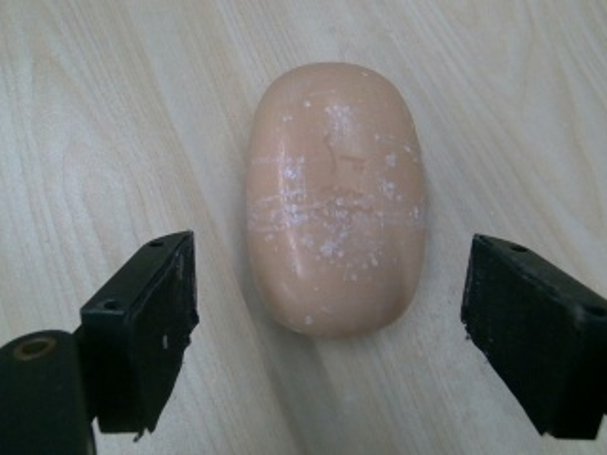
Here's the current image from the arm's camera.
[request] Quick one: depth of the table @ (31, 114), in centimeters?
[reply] 15.2
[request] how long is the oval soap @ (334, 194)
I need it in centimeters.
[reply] 9.0
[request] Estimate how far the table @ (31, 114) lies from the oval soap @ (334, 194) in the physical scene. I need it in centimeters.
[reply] 11.7
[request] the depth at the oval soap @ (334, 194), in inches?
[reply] 5.0
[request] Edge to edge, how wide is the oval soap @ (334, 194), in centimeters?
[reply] 5.6
